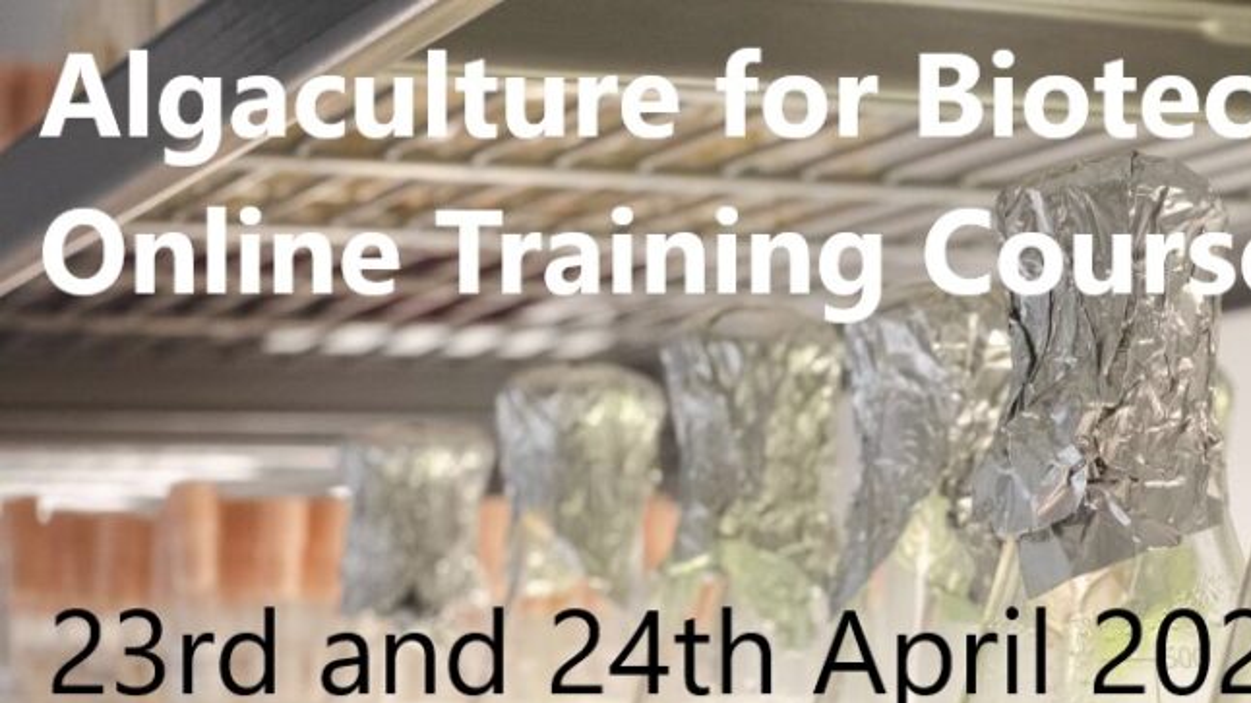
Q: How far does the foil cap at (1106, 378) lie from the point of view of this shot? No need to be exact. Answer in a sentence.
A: In this image, the depth of the foil cap at (1106, 378) is roughly 32 inches.
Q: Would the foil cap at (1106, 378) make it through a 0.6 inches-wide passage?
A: nope
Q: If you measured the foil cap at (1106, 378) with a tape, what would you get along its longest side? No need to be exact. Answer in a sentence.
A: Measured along its longest side, the foil cap at (1106, 378) is about 3 inches.
